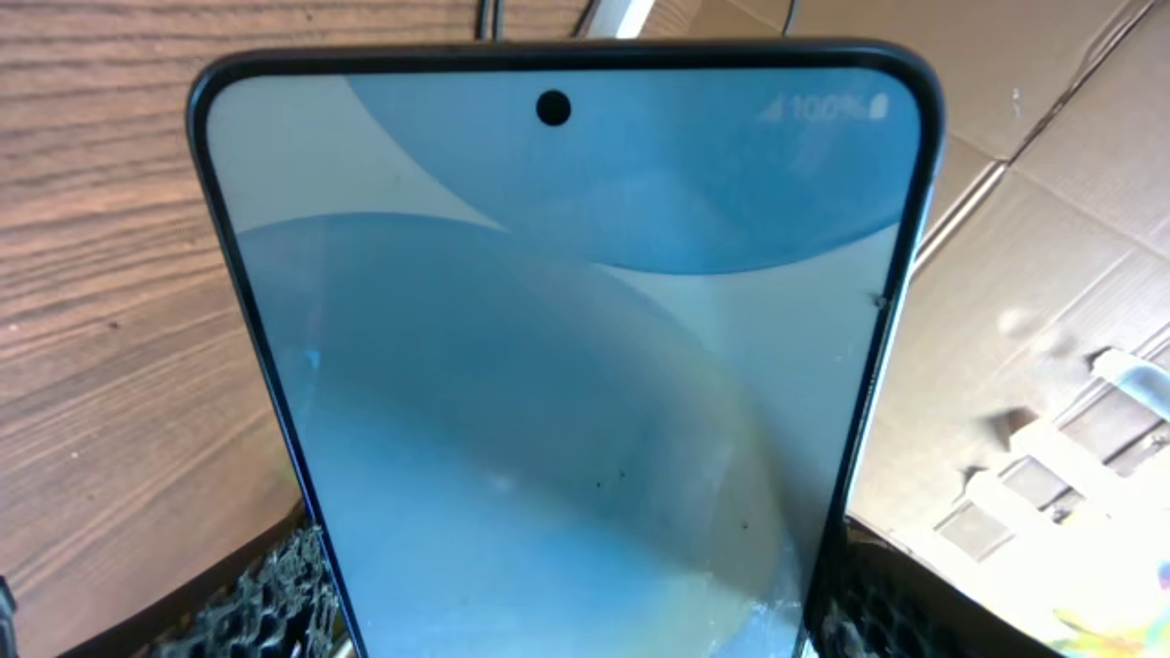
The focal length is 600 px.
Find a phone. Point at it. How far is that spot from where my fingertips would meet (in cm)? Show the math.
Where the fingertips would meet: at (580, 540), depth ≈ 9.5 cm
Phone: at (567, 240), depth ≈ 6.4 cm
Forward = object depth - fingertip depth = 6.4 - 9.5 = -3.1 cm
Right of the fingertips ≈ -0.1 cm
Down from the fingertips ≈ -4.3 cm
Straight-line distance = √(forward² + right² + down²) = √((-3.1)² + (-0.1)² + (-4.3)²) = 5.3 cm
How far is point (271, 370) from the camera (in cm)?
7.2
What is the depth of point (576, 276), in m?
0.066
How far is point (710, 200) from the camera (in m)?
0.061
